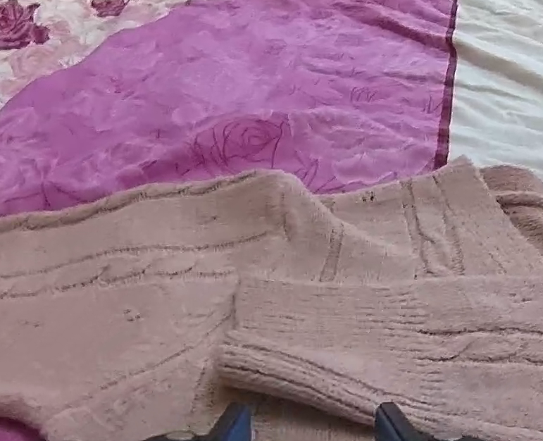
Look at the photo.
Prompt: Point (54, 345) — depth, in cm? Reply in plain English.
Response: It's about 21.0 centimetres away.

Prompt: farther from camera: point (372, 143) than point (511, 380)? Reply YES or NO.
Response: YES

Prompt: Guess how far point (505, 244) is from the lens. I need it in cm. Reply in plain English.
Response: Approximately 27.0 centimetres.

